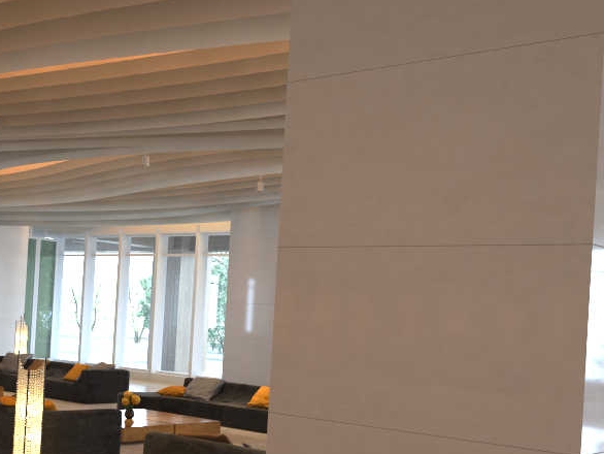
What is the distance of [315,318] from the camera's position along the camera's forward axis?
10.9ft

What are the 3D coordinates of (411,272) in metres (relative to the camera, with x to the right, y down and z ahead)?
(0.37, 0.15, 3.07)

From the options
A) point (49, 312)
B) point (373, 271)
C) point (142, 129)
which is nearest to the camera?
point (373, 271)

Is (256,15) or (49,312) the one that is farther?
(49,312)

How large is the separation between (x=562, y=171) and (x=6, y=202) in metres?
16.6

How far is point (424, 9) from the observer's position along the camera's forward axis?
3170mm

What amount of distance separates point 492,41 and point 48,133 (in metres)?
8.15

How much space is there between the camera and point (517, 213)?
284 cm

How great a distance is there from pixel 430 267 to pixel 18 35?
535 centimetres

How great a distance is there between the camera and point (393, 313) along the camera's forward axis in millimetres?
3100

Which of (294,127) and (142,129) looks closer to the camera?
(294,127)

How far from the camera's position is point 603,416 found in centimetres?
273

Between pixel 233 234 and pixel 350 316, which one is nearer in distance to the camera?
pixel 350 316

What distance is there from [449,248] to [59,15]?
4673 millimetres

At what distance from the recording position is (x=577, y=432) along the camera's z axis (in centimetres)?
262

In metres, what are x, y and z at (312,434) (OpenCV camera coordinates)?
(0.04, 0.75, 3.26)

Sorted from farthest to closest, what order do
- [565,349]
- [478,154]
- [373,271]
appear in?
[373,271], [478,154], [565,349]

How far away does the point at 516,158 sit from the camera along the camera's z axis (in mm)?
2868

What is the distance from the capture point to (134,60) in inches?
350

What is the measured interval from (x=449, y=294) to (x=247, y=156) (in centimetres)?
921

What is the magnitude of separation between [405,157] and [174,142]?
760 cm

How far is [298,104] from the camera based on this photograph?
11.5 ft

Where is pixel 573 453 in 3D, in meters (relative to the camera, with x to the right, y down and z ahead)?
(0.80, 0.67, 2.62)
